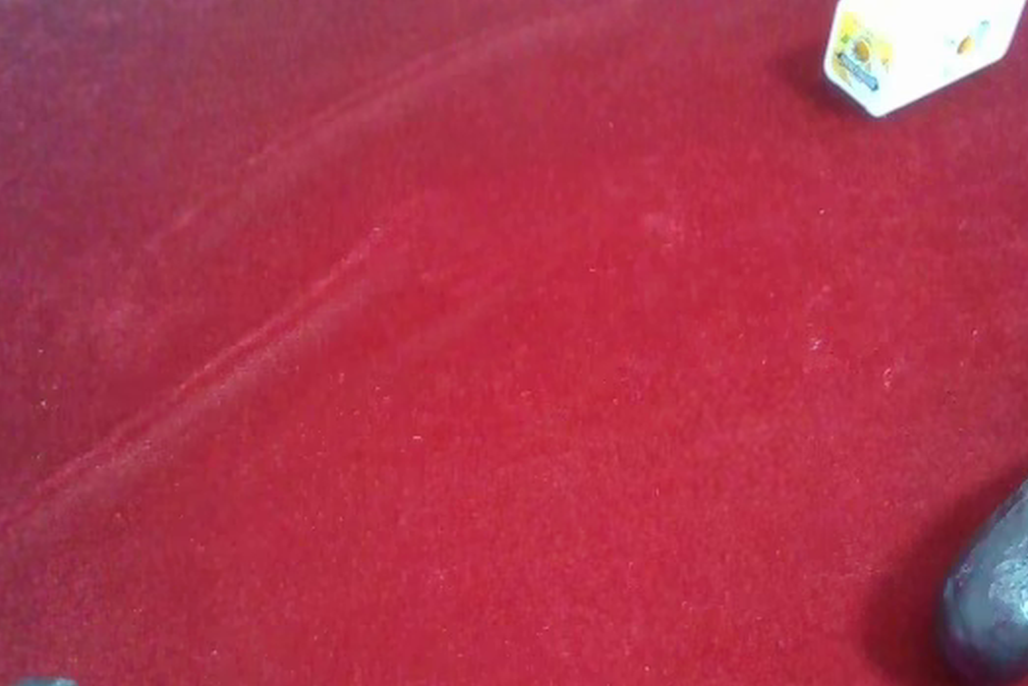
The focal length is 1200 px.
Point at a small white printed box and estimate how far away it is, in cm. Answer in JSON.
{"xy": [914, 34], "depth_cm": 51.0}
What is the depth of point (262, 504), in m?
0.422
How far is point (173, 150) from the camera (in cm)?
52.2
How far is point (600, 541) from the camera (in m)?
0.416
